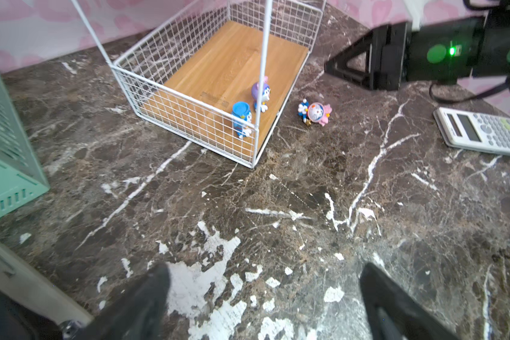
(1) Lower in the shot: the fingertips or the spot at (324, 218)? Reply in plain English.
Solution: The fingertips are lower in the shot.
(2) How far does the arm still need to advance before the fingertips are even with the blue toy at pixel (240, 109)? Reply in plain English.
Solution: Along the gripper's pointing direction, the blue toy at pixel (240, 109) lies ahead of the fingertips by 0.202m.
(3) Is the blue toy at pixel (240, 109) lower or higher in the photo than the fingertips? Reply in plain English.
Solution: The blue toy at pixel (240, 109) is higher in the photo.
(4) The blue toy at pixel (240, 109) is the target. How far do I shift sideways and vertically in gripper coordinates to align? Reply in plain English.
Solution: Aligning the claw with the blue toy at pixel (240, 109) in the gripper frame takes 0.030m to the left and 0.021m up.
